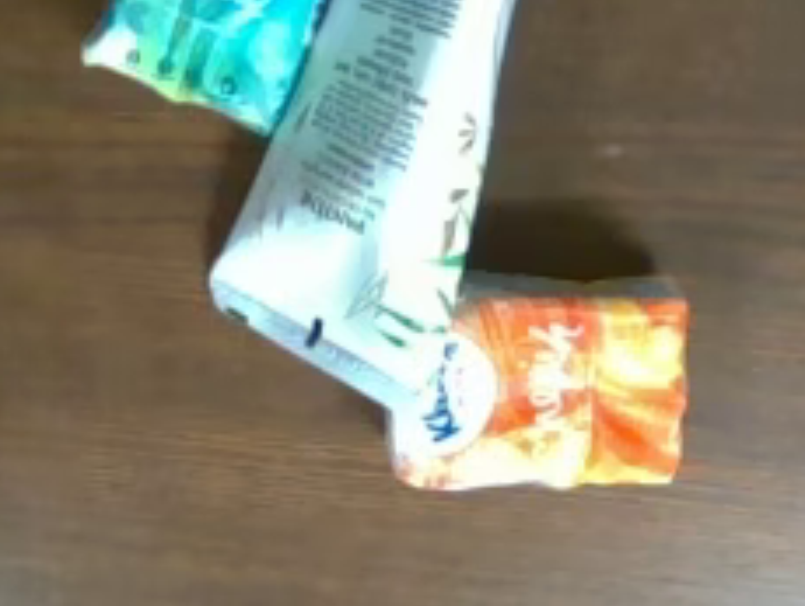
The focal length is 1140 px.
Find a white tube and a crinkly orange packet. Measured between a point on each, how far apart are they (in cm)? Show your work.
White tube: pixel (348, 246), depth ≈ 27.8 cm
Crinkly orange packet: pixel (551, 408), depth ≈ 29.4 cm
Offset in the image plane ≈ 6.7 cm
Depth offset = 29.4 − 27.8 = 1.6 cm
Straight-line distance = √(offset in the image plane² + depth offset²) = √(6.7² + 1.6²) = 6.9 cm
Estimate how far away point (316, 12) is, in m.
0.280
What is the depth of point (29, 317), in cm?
32.5
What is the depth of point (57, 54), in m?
0.310
